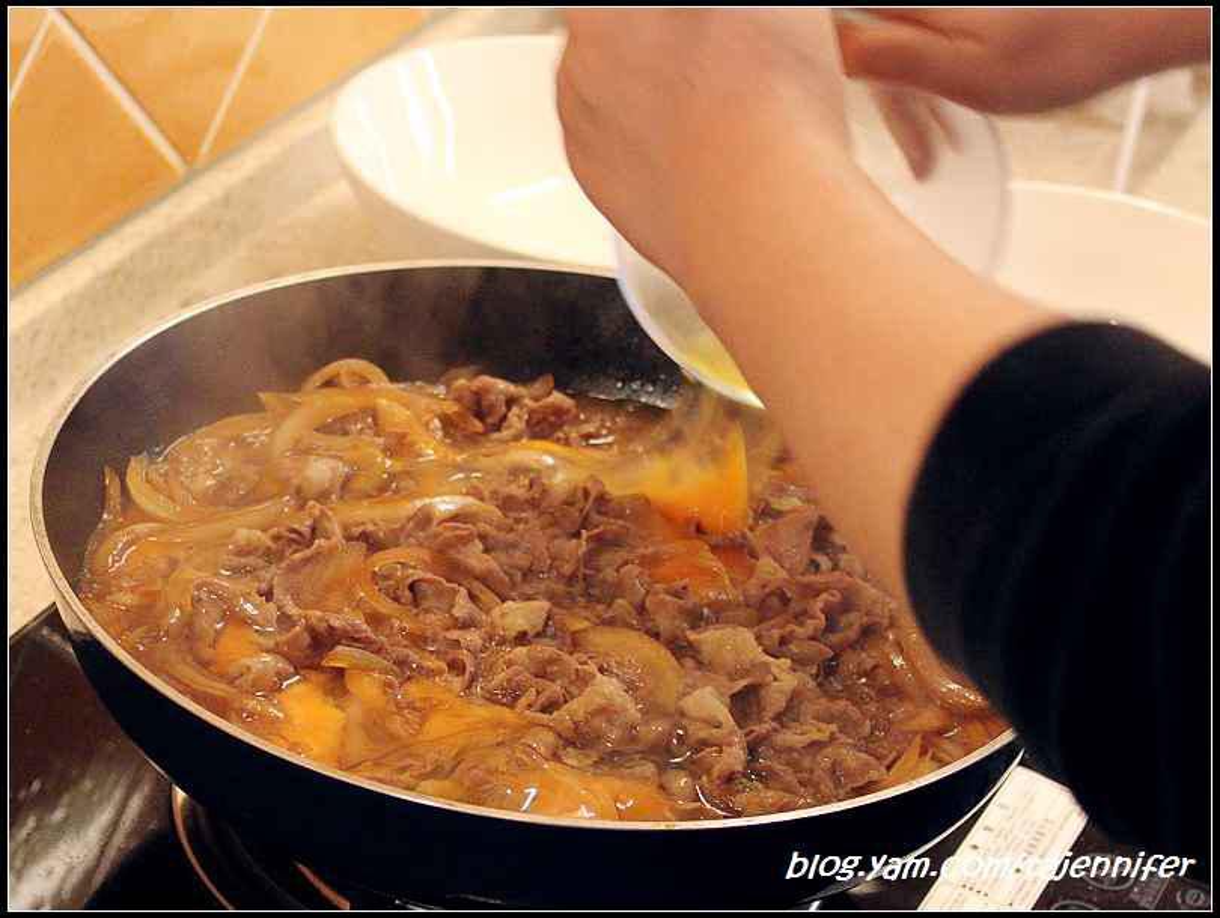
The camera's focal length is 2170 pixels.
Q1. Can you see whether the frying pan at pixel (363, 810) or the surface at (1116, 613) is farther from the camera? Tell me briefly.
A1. the frying pan at pixel (363, 810)

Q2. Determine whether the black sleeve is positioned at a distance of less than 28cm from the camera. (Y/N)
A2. N

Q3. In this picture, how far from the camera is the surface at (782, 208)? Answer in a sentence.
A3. I'd estimate 52.0cm.

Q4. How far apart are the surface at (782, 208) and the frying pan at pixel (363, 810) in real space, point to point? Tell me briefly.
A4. Roughly 20.5cm.

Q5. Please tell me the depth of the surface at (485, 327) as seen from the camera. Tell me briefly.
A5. Close to 86.3cm.

